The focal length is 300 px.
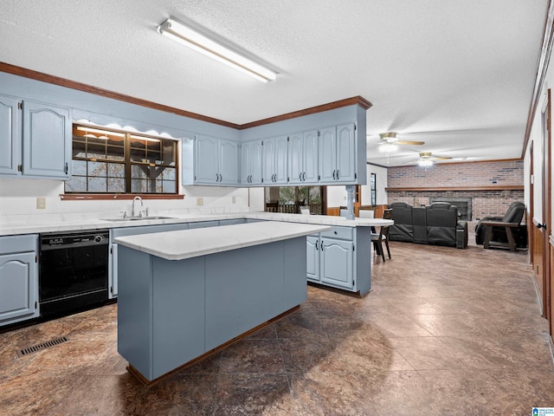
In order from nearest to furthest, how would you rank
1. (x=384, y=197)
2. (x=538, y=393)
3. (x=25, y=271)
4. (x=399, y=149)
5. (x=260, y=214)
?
(x=538, y=393) → (x=25, y=271) → (x=260, y=214) → (x=399, y=149) → (x=384, y=197)

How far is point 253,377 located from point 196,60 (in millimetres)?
2661

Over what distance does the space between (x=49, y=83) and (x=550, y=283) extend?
510 centimetres

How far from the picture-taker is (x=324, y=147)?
3.97 m

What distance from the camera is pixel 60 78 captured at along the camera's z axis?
10.2ft

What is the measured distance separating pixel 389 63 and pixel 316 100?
3.85 ft

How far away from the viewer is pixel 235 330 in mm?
2285

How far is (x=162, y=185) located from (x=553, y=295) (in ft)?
14.9

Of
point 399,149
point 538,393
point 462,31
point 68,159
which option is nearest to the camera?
point 538,393

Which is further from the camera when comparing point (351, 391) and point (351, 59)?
point (351, 59)

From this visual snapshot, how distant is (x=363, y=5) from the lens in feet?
6.40

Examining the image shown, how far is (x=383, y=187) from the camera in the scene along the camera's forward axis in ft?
38.8

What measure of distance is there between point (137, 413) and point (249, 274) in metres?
1.11

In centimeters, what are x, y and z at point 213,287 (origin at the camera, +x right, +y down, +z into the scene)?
(-45, 56, 210)

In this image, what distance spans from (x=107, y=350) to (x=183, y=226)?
1757mm

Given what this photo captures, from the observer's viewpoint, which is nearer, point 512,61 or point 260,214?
point 512,61

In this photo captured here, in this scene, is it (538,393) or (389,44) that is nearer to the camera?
(538,393)

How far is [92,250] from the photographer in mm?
3049

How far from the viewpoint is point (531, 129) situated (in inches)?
190

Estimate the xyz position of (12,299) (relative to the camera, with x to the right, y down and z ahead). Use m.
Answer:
(-2.33, 0.80, 2.61)

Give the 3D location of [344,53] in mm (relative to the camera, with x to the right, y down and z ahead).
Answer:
(596, -1355, 2592)

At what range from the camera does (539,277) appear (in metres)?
3.58

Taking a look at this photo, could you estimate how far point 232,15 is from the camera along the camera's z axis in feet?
6.79
